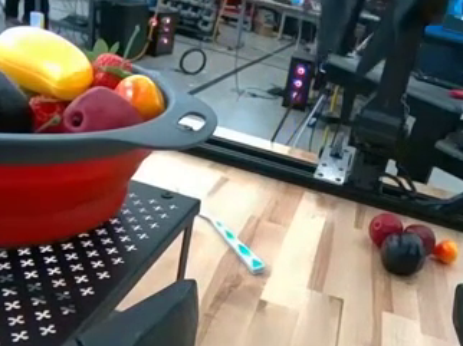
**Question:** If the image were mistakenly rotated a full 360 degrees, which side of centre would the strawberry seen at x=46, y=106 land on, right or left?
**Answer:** left

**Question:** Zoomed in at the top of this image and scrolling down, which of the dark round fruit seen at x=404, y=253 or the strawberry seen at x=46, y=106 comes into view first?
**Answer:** the strawberry

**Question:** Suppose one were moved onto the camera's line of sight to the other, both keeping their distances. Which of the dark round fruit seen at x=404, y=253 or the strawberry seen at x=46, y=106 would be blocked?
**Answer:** the dark round fruit

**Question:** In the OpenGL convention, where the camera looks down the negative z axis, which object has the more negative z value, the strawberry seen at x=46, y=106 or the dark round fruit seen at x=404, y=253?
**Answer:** the dark round fruit

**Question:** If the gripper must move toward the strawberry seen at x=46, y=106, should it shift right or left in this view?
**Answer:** left

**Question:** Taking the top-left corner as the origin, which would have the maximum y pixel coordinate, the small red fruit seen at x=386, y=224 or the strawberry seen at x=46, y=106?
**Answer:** the small red fruit

